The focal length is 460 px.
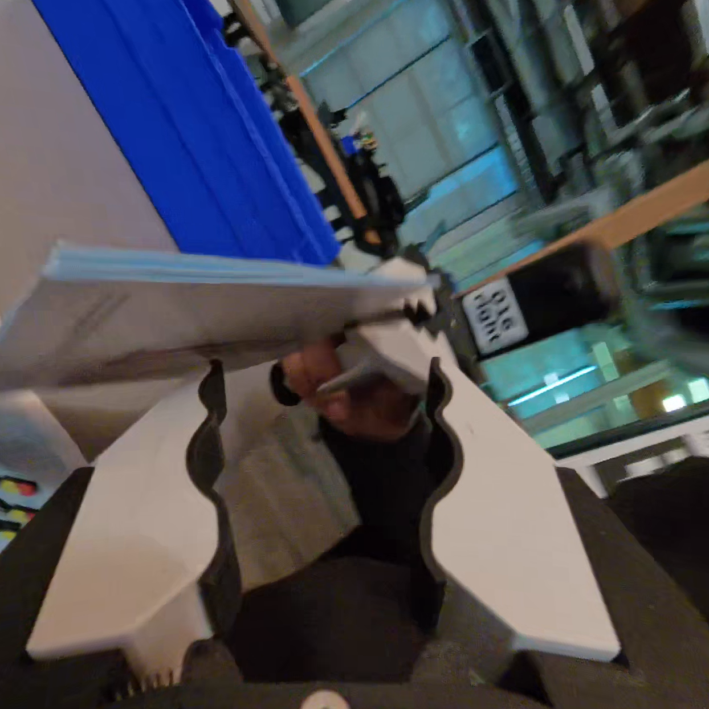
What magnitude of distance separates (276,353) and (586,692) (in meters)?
0.142

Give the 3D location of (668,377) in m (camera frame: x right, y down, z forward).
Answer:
(2.577, 0.240, 3.940)

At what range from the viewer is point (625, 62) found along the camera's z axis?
13.012ft

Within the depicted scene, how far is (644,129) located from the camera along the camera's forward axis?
150.63 inches

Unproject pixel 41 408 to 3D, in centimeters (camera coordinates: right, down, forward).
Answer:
(-13.0, 2.4, 18.1)

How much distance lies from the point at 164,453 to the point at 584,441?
846 mm

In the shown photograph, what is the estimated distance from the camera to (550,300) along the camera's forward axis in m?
0.268

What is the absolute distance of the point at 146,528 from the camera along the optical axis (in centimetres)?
7.3

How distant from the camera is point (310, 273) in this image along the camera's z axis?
0.358ft

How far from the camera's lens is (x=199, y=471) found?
0.090 meters

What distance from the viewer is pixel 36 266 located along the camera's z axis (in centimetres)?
22.5

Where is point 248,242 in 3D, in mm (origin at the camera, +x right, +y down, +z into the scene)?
(-87, -85, 376)

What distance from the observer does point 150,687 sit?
59mm

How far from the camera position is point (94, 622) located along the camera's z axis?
5.8 centimetres

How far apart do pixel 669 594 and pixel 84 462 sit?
0.202 metres

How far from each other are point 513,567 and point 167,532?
0.056 meters
